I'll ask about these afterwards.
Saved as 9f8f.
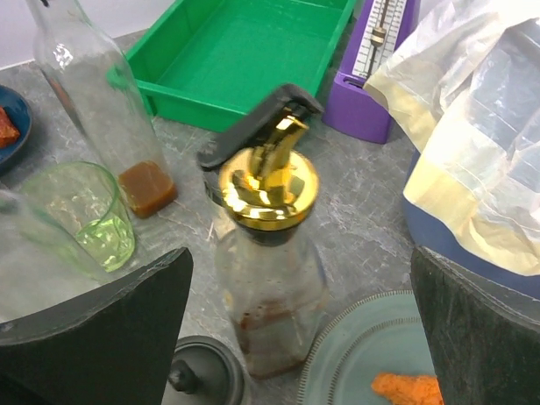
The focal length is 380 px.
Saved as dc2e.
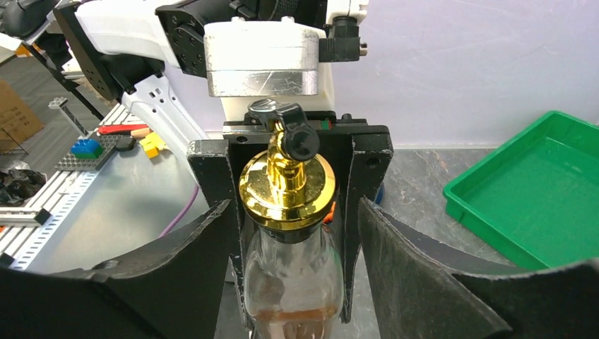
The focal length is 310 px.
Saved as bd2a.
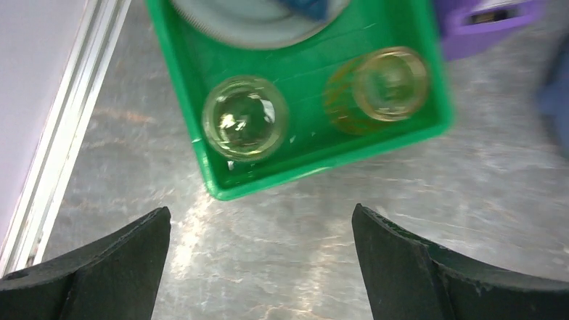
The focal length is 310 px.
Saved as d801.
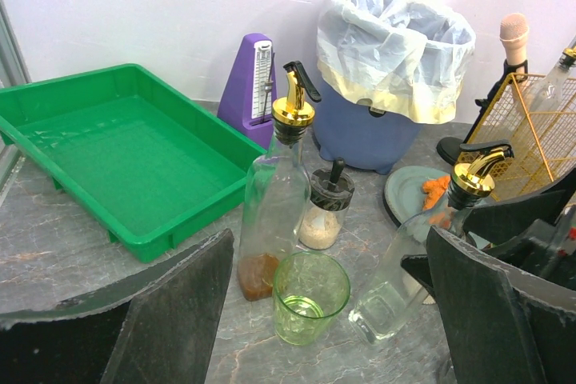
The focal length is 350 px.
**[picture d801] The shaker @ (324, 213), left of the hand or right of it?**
left

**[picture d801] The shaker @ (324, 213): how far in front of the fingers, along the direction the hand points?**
195 millimeters

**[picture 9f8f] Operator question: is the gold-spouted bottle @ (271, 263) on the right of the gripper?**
no

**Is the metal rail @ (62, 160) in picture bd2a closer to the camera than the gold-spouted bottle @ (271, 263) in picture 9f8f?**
no

